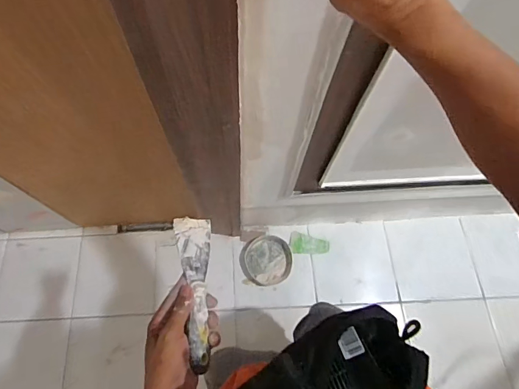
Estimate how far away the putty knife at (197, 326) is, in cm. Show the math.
Edge pixels: (194, 218), (194, 373)
Physical size parallel to the image plane ≈ 21.5 cm
Size in pixels = 373 − 218 = 155 px
Focal length ≈ 380 px
Distance from the camera = focal length × physical size ÷ size in pixels = 380 × 21.5 ÷ 155 = 52.7 cm
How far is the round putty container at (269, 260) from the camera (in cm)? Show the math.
Edge pixels: (239, 260), (292, 260)
Physical size parallel to the image plane ≈ 21.1 cm
Size in pixels = 292 − 239 = 53 px
Distance from the camera = focal length × physical size ÷ size in pixels = 380 × 21.1 ÷ 53 = 151.3 cm
